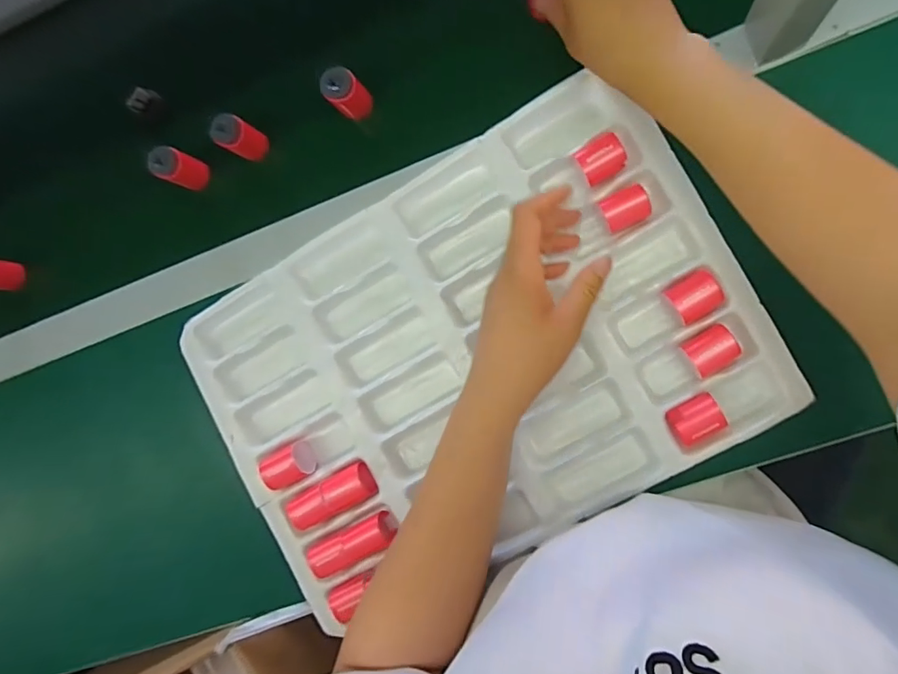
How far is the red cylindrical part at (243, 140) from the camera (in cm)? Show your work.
Endpoints: (210, 122), (269, 151)
Physical size ≈ 6.0 cm
Apparent size = √((269 − 210)² + (151 − 122)²) = 66 px
Focal length ≈ 490 px
Depth = focal length × physical size / apparent size = 490 × 6.0 / 66 = 44.5 cm
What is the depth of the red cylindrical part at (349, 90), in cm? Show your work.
Endpoints: (324, 71), (369, 116)
Physical size ≈ 5.7 cm
Apparent size = √((369 − 324)² + (116 − 71)²) = 64 px
Depth = focal length × physical size / apparent size = 490 × 5.7 / 64 = 43.6 cm
